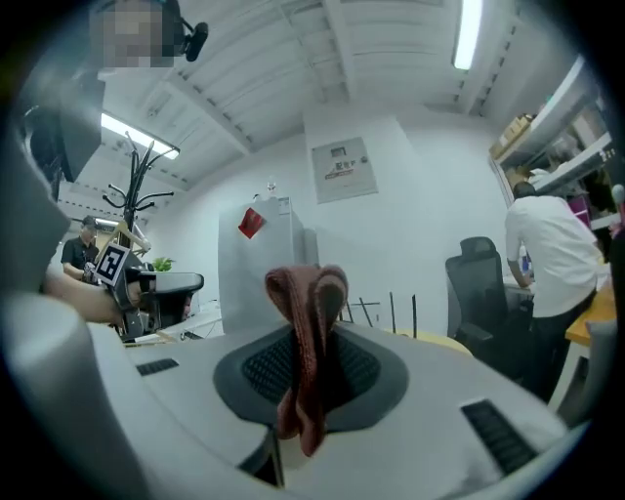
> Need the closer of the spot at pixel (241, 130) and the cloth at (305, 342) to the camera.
the cloth at (305, 342)
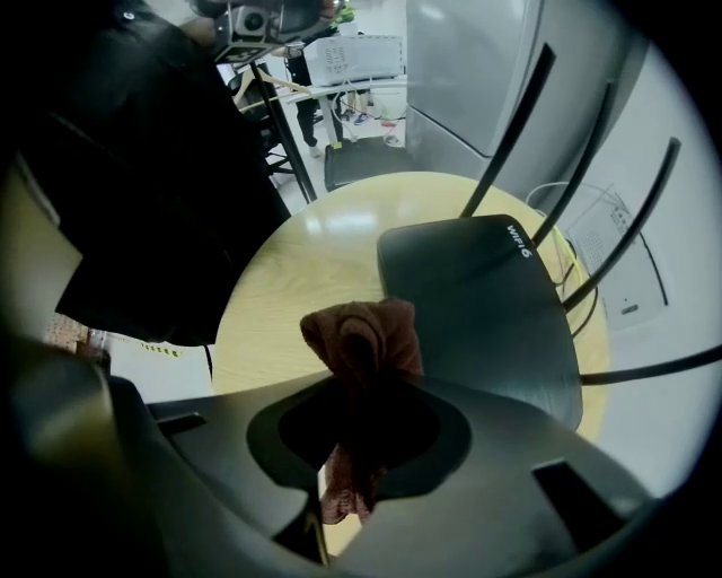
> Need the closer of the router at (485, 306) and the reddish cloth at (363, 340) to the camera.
the reddish cloth
